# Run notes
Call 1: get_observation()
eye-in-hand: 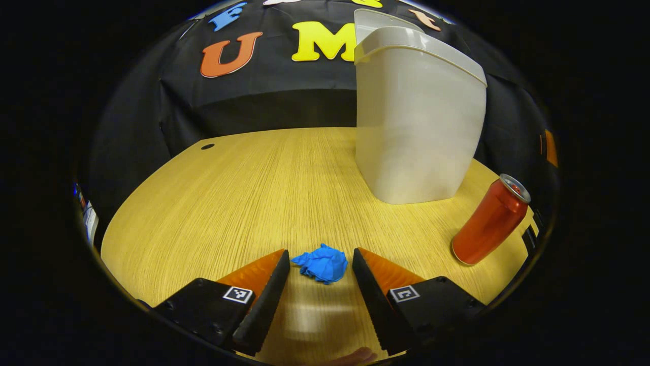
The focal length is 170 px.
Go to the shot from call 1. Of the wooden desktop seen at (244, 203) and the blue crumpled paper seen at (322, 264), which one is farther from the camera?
the wooden desktop
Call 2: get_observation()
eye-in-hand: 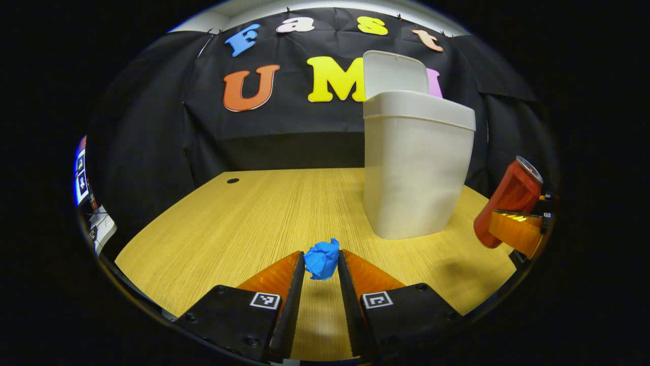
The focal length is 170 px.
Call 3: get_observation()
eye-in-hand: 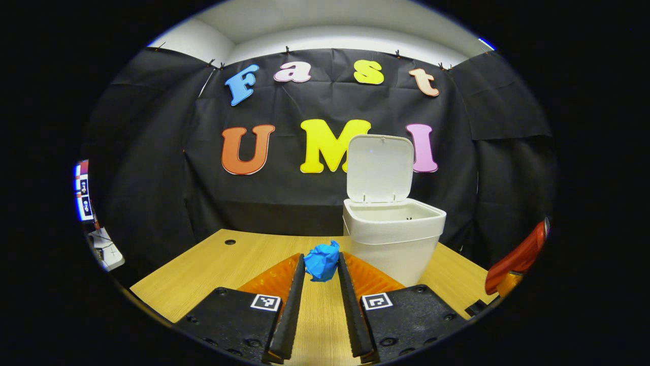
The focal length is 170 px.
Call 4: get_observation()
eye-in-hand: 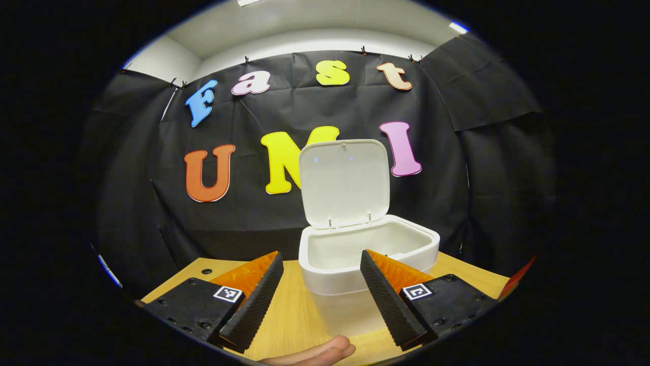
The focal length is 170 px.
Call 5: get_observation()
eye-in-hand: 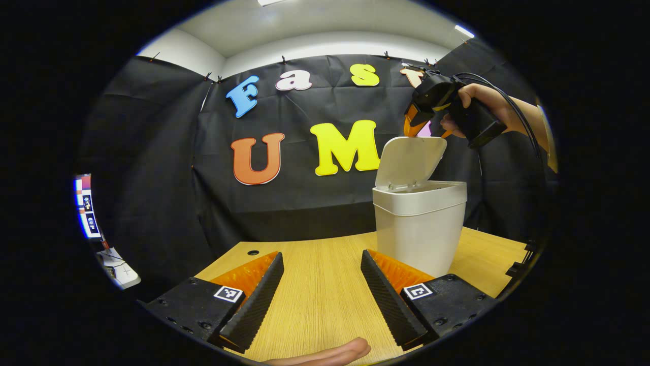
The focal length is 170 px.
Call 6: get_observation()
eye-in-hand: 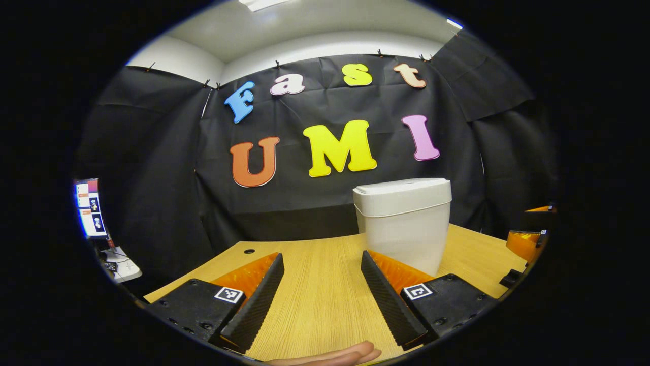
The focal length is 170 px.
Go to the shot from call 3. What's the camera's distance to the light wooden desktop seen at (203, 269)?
0.346 m
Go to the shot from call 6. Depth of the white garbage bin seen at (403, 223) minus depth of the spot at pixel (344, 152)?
-0.515 m
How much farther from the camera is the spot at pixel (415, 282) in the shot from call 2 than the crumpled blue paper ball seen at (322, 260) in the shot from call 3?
0.047 m
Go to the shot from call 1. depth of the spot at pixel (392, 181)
0.200 m
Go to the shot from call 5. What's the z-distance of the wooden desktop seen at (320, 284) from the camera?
0.352 m
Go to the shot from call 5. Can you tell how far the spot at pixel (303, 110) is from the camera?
0.760 m
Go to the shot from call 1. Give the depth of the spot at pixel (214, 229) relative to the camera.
0.169 m
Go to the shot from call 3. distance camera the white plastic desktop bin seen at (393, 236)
0.231 m
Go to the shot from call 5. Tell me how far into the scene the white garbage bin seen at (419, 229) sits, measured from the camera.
0.249 m
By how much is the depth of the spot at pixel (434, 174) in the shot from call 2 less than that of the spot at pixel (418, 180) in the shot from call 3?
0.515 m
